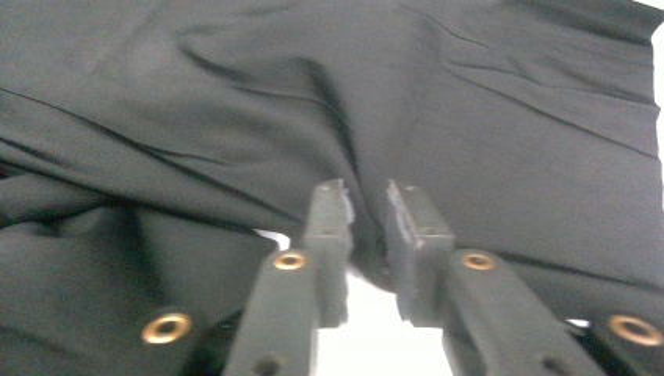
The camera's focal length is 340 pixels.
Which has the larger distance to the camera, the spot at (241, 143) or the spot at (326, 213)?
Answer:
the spot at (241, 143)
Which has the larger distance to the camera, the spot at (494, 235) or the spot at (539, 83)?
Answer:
the spot at (539, 83)
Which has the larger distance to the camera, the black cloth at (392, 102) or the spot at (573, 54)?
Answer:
the spot at (573, 54)
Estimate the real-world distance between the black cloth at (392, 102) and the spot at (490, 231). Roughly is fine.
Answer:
9 centimetres
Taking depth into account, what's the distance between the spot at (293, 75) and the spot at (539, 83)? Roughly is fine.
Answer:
16 centimetres
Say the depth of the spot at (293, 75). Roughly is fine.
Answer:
19 centimetres
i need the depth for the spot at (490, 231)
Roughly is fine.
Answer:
17 centimetres
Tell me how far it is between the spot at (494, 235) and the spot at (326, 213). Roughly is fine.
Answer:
12 centimetres
